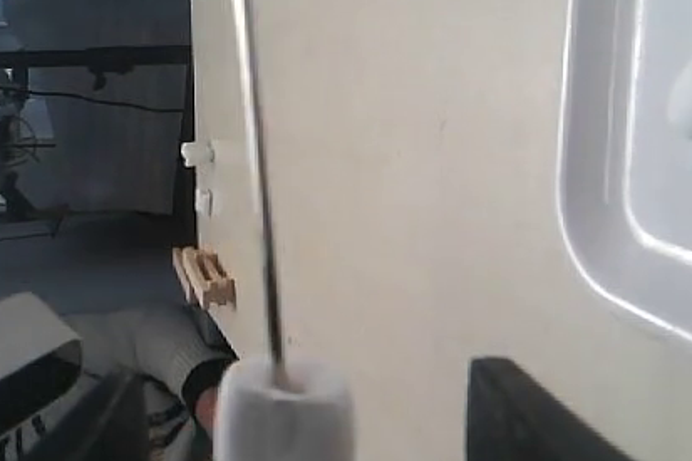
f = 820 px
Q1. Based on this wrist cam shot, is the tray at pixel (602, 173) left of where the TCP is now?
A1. No.

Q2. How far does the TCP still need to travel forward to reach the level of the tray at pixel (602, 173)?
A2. About 10.6 cm.

